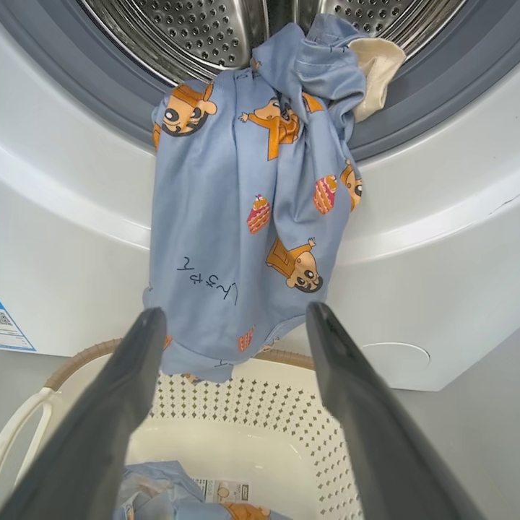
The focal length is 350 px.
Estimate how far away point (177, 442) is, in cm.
38.9
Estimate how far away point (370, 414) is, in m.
0.066
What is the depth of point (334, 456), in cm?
34.6
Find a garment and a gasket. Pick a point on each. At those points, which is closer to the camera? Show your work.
Garment: pixel (240, 217), depth ~ 21.5 cm
Gasket: pixel (456, 72), depth ~ 18.9 cm
Depths: 18.9 < 21.5
Answer: gasket
